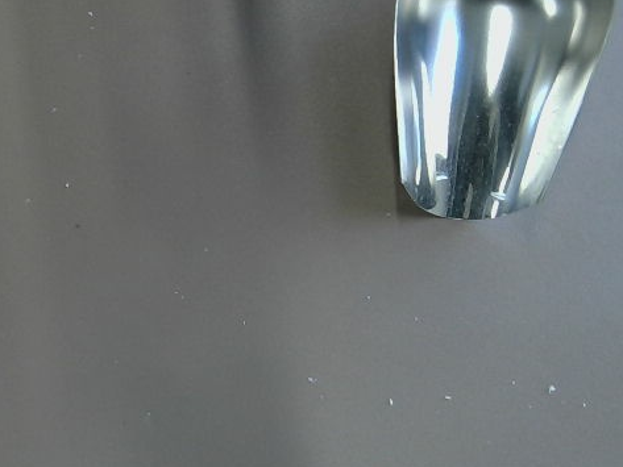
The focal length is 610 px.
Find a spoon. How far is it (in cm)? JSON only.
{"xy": [506, 4], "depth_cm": 29.0}
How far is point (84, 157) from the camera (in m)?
0.334
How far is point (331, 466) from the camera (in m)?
0.318
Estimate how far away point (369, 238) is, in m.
0.318
